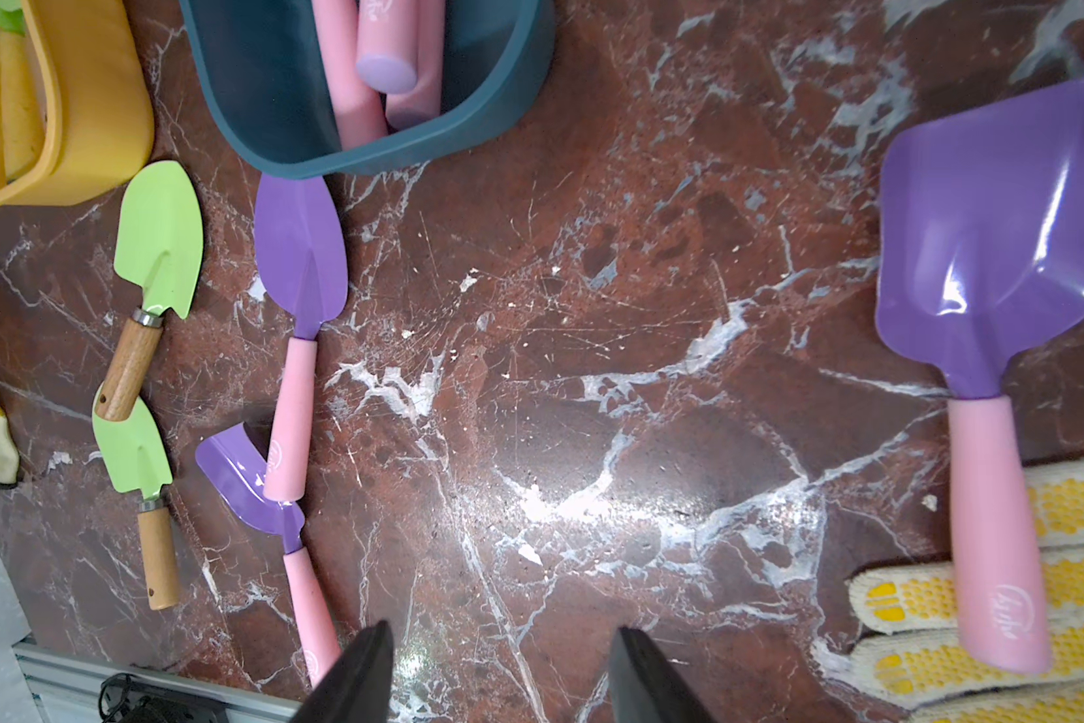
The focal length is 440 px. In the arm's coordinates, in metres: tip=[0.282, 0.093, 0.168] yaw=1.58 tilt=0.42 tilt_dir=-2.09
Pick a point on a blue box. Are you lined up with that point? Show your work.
Blue box: pixel (265, 103)
Where the gripper would land: (607, 417)
Error right in the image: about -0.174 m
Error up in the image: about 0.148 m
Image right, in the arm's axes = (cos(yaw), sin(yaw)) = (cos(1.58), sin(1.58)) = (-0.009, 1.000)
Image up, in the arm's axes = (-sin(yaw), cos(yaw)) = (-1.000, -0.009)
Move = error right * image right + error up * image up = -0.174 * (-0.009, 1.000) + 0.148 * (-1.000, -0.009) = (-0.146, -0.175) m
New position = tip + move = (0.282, 0.093) + (-0.146, -0.175) = (0.136, -0.082) m
Distance to move = sqrt((-0.146)^2 + (-0.175)^2) = 0.228 m
Lined up (within 0.02 m)? 0.228 >= 0.02, so no
